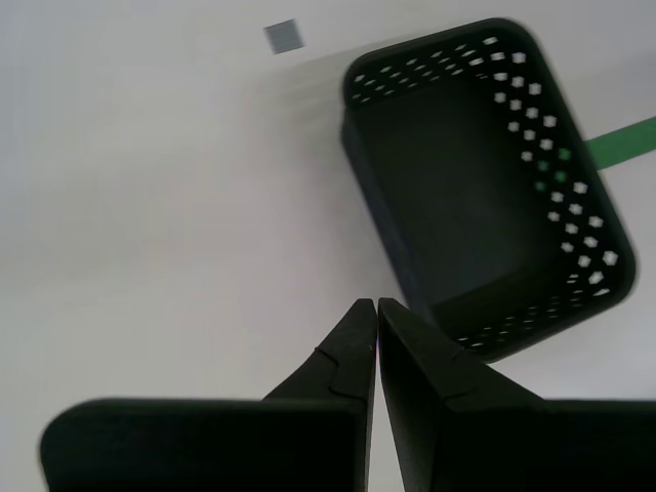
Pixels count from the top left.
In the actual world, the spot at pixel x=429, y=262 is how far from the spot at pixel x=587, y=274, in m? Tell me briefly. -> ~0.106 metres
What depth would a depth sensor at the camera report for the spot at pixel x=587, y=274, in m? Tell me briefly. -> Estimated at 0.271 metres.
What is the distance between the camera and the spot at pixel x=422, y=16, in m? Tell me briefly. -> Roughly 0.312 metres.
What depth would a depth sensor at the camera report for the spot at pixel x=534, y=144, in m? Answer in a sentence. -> I'd estimate 0.280 metres.
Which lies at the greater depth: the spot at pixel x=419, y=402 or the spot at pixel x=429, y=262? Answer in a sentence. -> It's the spot at pixel x=429, y=262.
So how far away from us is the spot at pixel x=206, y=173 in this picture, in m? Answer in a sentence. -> It's 0.271 metres away.
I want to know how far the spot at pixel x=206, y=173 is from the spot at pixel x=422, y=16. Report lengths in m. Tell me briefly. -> Around 0.206 metres, point to point.
